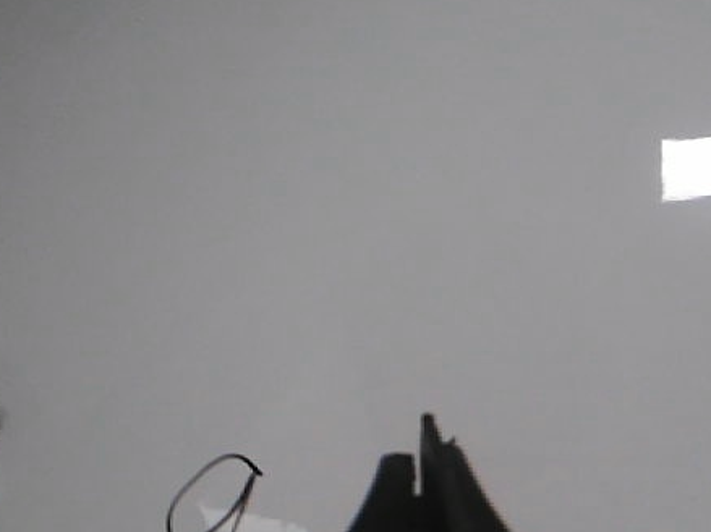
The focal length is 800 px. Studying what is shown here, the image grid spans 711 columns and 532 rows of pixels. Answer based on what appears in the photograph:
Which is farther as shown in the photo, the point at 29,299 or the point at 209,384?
the point at 29,299

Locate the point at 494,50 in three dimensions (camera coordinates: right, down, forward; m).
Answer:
(0.099, -0.152, 0.566)

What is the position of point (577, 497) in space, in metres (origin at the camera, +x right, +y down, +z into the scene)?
(0.115, 0.120, 0.405)

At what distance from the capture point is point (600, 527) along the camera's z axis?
0.393m

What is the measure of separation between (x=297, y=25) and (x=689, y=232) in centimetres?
36.4

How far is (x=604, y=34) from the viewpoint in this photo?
0.532 m

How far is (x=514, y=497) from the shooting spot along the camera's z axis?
419mm

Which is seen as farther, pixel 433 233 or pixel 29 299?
pixel 29 299

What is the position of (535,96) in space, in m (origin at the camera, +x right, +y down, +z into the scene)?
(0.121, -0.114, 0.534)

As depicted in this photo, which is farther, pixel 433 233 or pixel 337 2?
pixel 337 2

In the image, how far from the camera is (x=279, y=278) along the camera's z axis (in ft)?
1.823

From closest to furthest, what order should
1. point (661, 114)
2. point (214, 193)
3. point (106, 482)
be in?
point (661, 114) → point (106, 482) → point (214, 193)

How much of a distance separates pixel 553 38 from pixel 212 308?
0.989 ft

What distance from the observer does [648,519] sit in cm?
38.5

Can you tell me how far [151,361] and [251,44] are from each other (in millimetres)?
276

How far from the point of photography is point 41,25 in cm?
79.7

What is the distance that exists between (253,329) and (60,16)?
0.425m

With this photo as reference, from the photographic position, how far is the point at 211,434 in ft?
1.713

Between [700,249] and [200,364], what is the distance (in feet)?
1.077

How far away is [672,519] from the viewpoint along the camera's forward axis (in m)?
0.380

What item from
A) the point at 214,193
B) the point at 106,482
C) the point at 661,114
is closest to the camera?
the point at 661,114

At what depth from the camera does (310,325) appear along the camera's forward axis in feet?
1.735

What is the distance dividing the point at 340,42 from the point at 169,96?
15.5 centimetres
